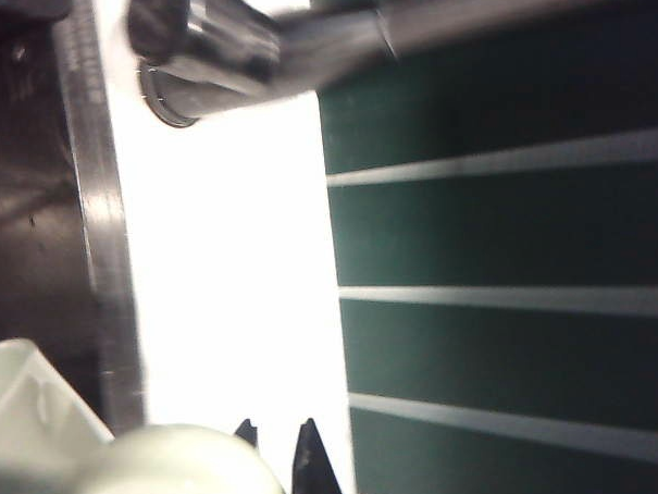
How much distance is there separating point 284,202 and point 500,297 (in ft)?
0.503

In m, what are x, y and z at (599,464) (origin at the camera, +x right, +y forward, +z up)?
(0.152, 0.278, -0.122)

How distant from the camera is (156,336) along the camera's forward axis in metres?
0.279

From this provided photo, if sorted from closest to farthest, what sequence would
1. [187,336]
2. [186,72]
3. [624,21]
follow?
[186,72]
[624,21]
[187,336]

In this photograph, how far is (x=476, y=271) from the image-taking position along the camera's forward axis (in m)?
0.295

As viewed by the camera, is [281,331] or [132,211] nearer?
[132,211]

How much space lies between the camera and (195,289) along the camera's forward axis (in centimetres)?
30.5

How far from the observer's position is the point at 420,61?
11.39 inches

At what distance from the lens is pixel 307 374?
1.143 feet

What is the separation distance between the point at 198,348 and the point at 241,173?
0.122 m

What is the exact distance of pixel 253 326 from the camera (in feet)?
1.165

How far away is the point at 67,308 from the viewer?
0.801 feet

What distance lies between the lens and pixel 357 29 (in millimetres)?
222

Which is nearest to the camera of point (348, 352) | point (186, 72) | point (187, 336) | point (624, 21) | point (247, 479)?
point (247, 479)

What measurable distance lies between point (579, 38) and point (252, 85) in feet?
0.551

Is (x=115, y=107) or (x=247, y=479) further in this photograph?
(x=115, y=107)

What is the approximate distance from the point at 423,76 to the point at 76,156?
0.626 feet

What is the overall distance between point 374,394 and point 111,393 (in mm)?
168

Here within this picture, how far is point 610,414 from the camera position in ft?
0.892

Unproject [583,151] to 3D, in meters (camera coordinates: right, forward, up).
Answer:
(0.134, 0.262, 0.050)

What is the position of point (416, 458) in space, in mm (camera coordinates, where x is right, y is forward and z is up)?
(58, 329, -140)

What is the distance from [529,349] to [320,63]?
196 mm

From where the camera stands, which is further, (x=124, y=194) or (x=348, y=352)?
(x=348, y=352)
